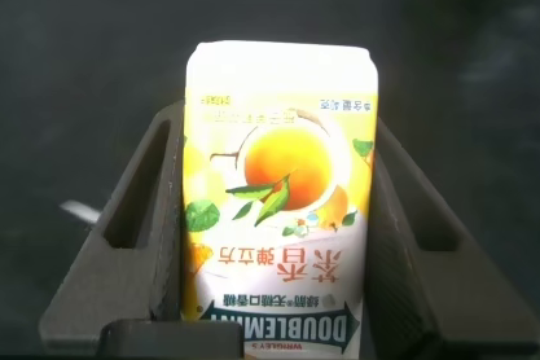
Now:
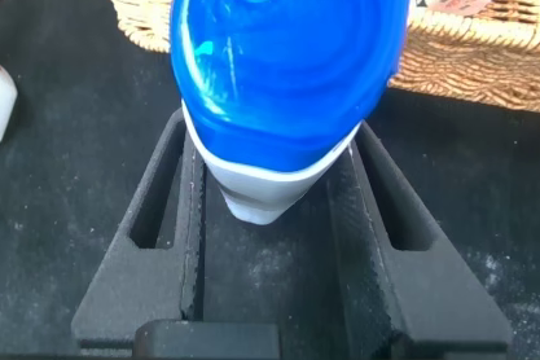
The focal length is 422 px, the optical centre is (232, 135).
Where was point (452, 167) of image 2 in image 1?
out of view
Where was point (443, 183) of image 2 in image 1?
out of view
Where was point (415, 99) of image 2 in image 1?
out of view
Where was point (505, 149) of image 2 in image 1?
out of view
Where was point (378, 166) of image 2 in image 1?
on the gripper
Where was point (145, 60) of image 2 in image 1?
out of view
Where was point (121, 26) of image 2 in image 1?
out of view
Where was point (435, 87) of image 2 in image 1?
out of view
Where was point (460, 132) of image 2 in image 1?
out of view
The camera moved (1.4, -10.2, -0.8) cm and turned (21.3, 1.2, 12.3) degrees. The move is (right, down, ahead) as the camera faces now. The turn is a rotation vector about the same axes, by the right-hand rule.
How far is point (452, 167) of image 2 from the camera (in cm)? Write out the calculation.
Match in image 1: out of view, so can't triangulate
Estimated depth ≈ 20.8 cm
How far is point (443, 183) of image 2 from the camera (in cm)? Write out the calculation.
Match in image 1: out of view, so can't triangulate
Estimated depth ≈ 20.7 cm
